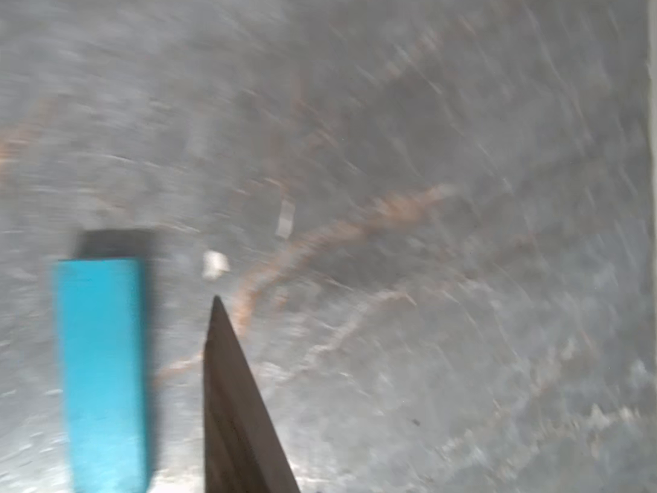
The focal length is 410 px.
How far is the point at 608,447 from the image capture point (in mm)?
195

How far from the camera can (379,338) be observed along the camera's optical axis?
0.174 metres

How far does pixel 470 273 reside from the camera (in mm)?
180

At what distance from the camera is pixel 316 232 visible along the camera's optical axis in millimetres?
168

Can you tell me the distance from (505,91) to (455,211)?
0.048 meters

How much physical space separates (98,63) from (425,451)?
20.0 centimetres

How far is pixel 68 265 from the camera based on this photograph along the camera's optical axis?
13.7 centimetres

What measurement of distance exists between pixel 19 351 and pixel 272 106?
138 mm

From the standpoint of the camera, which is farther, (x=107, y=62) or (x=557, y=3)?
(x=557, y=3)

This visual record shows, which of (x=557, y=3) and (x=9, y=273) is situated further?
(x=557, y=3)

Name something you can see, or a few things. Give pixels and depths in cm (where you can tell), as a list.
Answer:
- blue bar (102, 382): 13.9 cm
- dark wedge (243, 428)

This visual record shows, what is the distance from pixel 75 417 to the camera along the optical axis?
0.450 feet

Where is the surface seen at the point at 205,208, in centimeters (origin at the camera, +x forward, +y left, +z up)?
(15.9, 5.0, 1.4)

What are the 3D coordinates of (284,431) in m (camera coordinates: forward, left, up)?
(0.167, 0.020, -0.074)

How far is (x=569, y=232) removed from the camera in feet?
0.618

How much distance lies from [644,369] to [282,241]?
169 millimetres

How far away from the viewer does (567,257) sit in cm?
18.9

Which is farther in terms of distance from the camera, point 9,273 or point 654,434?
point 654,434
